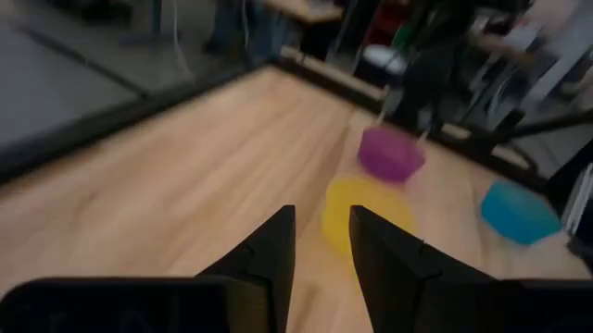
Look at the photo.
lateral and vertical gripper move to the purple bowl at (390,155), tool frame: right by 15 centimeters; down by 10 centimeters
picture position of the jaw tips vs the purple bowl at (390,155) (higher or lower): lower
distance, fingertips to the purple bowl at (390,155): 44 centimeters
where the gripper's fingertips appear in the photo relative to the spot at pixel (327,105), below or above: below
